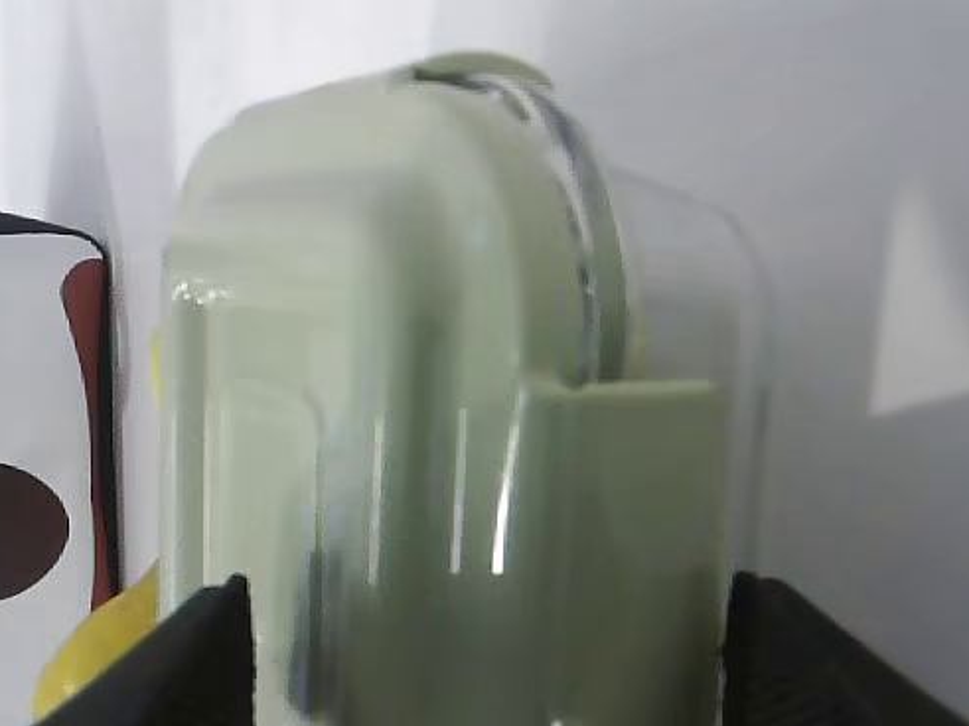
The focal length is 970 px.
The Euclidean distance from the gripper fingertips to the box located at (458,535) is 3.1 cm.
